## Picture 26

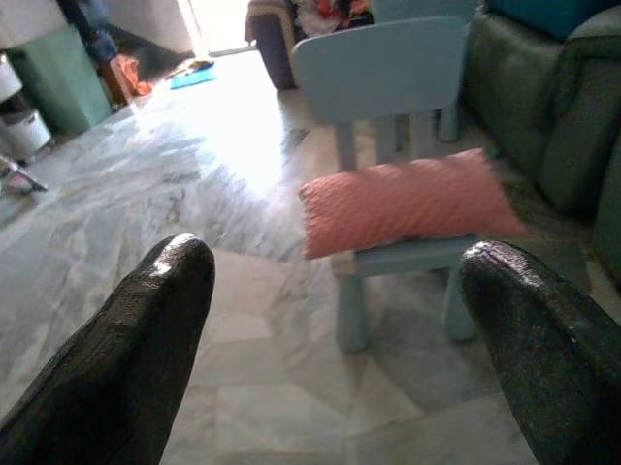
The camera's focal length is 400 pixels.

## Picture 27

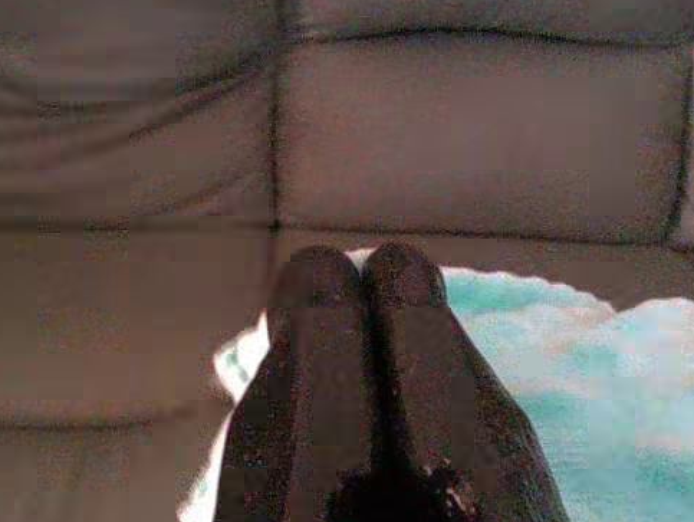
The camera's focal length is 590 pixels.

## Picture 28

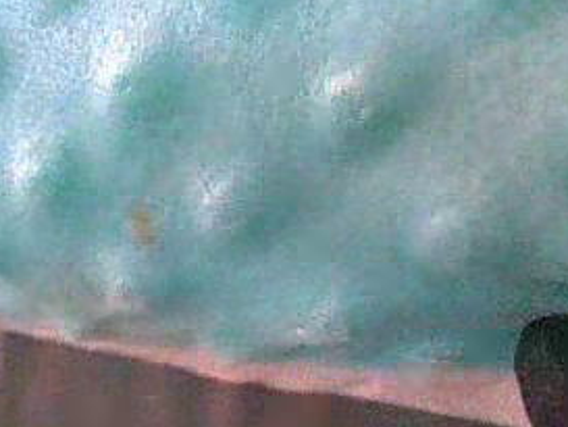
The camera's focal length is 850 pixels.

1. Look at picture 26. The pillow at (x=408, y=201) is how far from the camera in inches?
30.9 inches
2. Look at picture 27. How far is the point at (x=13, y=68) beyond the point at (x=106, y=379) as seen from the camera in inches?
4.4 inches
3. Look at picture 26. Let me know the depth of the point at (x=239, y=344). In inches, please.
40.0 inches
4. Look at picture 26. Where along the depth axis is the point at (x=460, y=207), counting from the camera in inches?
30.4 inches
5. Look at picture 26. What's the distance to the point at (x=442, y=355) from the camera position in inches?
36.1 inches
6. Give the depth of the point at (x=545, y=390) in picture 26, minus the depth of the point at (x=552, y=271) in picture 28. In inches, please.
-0.9 inches
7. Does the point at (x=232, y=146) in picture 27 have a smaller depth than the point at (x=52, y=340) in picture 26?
yes
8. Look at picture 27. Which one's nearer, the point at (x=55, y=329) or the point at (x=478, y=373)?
the point at (x=478, y=373)
